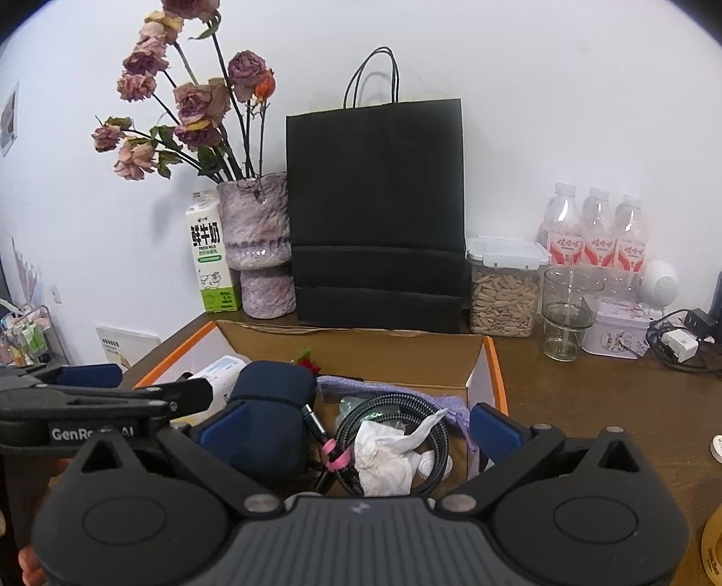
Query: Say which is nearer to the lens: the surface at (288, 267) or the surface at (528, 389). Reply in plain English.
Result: Looking at the surface at (288, 267) and the surface at (528, 389), what sits nearer the lens is the surface at (528, 389).
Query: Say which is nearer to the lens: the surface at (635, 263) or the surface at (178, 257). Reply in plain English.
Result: Looking at the surface at (635, 263) and the surface at (178, 257), what sits nearer the lens is the surface at (635, 263).
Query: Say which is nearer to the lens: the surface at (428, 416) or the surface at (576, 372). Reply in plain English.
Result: Looking at the surface at (428, 416) and the surface at (576, 372), what sits nearer the lens is the surface at (428, 416).
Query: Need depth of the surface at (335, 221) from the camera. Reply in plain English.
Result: Looking through the camera, the surface at (335, 221) is about 45.8 centimetres away.
